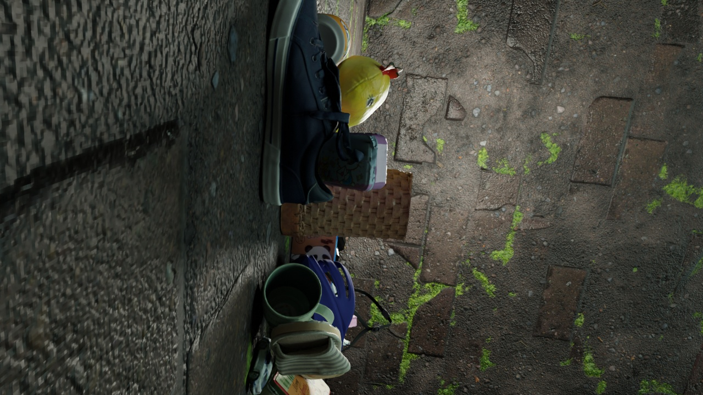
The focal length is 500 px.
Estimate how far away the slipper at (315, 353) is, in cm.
78.7
